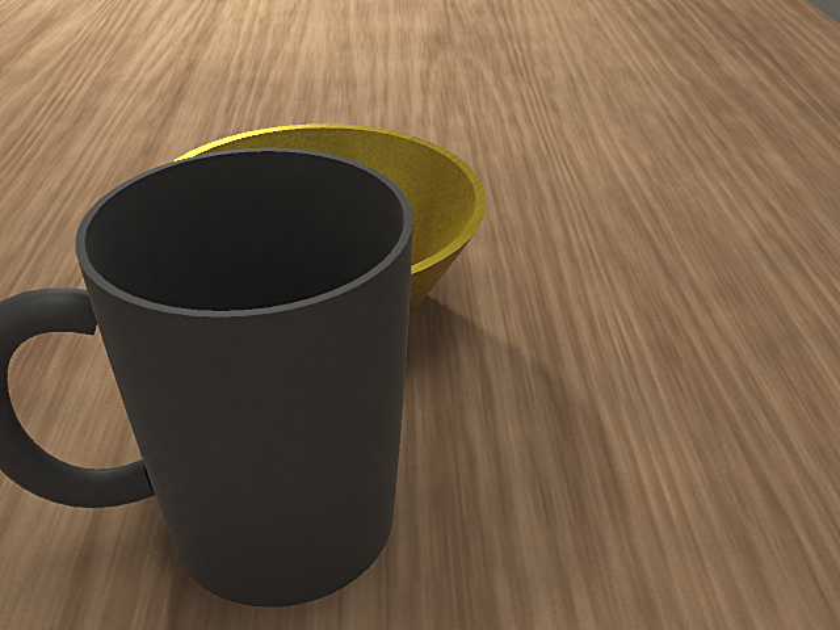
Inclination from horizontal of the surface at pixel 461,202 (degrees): 62
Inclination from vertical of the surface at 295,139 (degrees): 27
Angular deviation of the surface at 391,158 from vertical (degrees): 29
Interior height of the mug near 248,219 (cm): 9
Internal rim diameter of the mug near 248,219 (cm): 7
